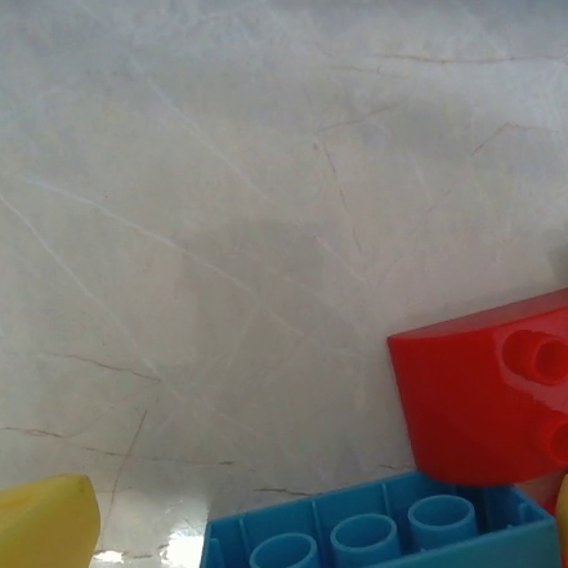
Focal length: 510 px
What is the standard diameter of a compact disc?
12 centimetres

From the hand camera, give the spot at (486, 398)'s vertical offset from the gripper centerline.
up: 0.6 inches

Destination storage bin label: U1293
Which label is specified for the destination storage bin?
U1293

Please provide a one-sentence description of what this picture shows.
Colourful plastic toy blocks, including red, blue and yellow pieces, rest along the lower and right edges of a pale, veined, marble-like surface.

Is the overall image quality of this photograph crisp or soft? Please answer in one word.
Soft

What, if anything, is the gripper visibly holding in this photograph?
Nothing visible

